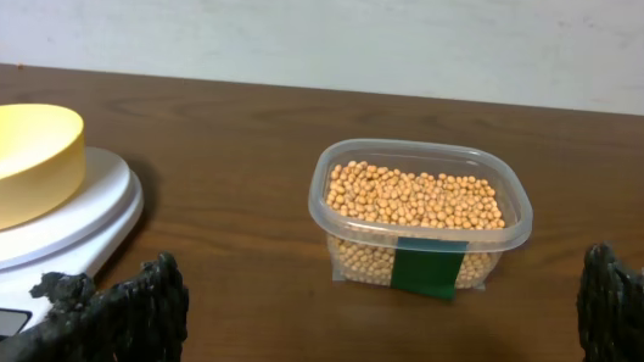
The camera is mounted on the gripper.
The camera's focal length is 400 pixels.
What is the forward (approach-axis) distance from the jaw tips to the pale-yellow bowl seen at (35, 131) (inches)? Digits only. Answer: 8.8
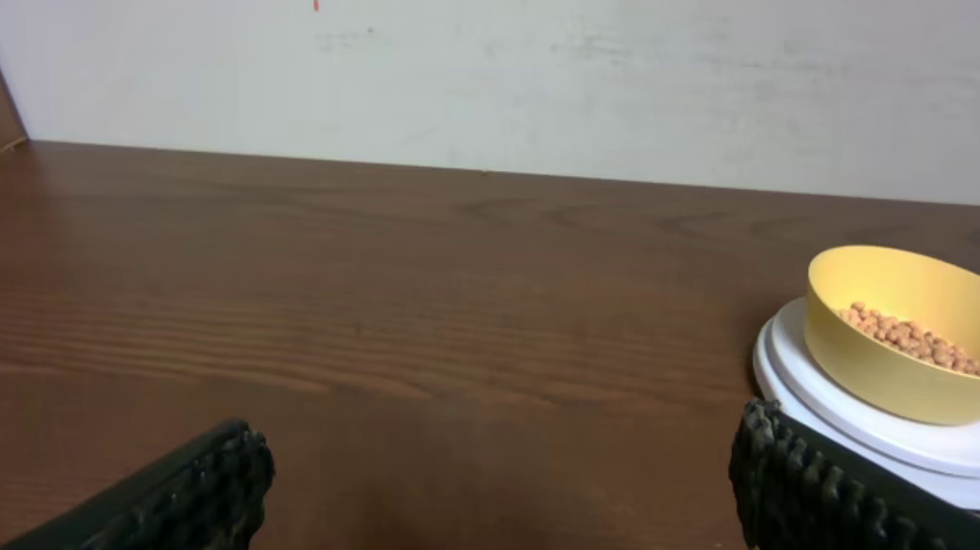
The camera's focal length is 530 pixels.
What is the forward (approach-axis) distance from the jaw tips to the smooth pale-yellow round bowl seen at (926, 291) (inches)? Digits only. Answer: 8.5
